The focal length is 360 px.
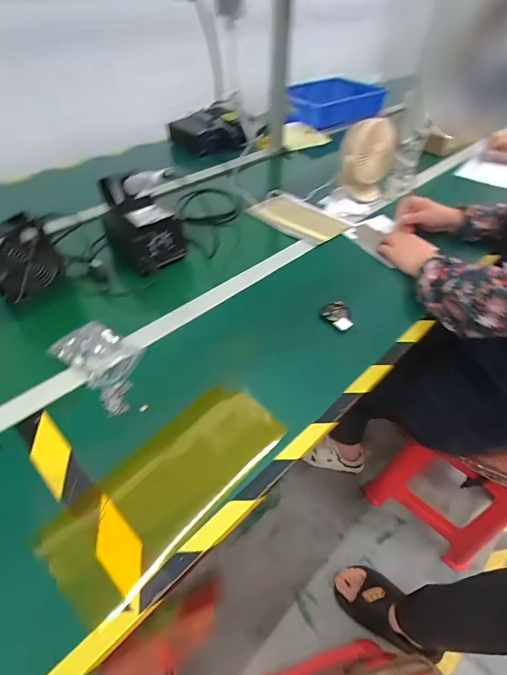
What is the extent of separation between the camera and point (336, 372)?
73.2cm

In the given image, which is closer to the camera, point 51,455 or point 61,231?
point 51,455

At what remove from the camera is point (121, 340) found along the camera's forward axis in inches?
22.98

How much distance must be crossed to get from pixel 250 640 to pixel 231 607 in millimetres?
107

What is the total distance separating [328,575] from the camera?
99.1cm

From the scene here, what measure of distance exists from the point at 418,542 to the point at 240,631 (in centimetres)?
59.2

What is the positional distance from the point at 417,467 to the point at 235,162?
41.19 inches

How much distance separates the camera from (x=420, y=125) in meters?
1.07

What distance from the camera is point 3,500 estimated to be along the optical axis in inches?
16.83

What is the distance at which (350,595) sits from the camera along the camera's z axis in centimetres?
92.7

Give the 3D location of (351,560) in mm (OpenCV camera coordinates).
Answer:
(293, 667, 1014)

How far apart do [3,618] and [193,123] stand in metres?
1.29

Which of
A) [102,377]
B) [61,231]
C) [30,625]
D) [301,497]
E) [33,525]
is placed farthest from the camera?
[301,497]

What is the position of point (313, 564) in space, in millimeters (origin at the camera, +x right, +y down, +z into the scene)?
(175, 659, 989)

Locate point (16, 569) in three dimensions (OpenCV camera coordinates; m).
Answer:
(-0.268, 0.264, 0.398)

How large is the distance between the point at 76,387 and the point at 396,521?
1.05m

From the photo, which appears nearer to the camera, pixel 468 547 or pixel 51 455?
pixel 51 455

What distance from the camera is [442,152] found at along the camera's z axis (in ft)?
3.82

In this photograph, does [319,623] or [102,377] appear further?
[319,623]

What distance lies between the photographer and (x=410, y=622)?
677 millimetres

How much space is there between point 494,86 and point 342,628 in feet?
5.21

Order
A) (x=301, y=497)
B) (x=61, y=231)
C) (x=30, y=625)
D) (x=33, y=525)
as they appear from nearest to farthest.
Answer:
1. (x=30, y=625)
2. (x=33, y=525)
3. (x=61, y=231)
4. (x=301, y=497)

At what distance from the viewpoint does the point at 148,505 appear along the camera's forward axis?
0.79m
